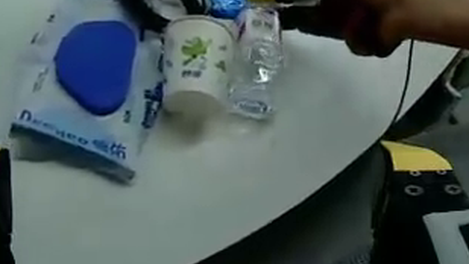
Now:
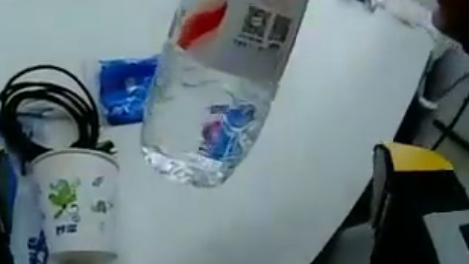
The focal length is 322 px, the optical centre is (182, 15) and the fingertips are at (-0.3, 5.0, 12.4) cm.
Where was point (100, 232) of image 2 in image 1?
[218, 84]
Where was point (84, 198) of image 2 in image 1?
[211, 54]
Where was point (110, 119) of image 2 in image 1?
[211, 11]
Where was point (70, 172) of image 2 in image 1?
[202, 33]
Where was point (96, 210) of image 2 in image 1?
[218, 66]
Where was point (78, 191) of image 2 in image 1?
[208, 47]
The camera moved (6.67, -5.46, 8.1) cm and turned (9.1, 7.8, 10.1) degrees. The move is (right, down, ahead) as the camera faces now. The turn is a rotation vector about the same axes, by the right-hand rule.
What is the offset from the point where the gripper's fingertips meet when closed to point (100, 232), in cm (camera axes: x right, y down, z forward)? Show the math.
Same point in image 1: (218, 84)
Lens distortion: too large to triangulate
Depth by eye: about 18.1 cm
Right of the camera: about -5.7 cm
Down from the camera: about 15.1 cm
Offset = (right, down, depth) - fingertips = (-5.7, 15.1, 18.1) - (-0.3, 5.0, 12.4) = (-5.4, 10.1, 5.7) cm
Between the fingers? no
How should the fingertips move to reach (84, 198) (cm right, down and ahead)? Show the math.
Same point in image 1: (211, 54)
Lens distortion: too large to triangulate
Depth by eye: about 19.5 cm
Right of the camera: about -7.0 cm
Down from the camera: about 13.0 cm
Offset = (right, down, depth) - fingertips = (-7.0, 13.0, 19.5) - (-0.3, 5.0, 12.4) = (-6.7, 8.0, 7.1) cm
Between the fingers? no
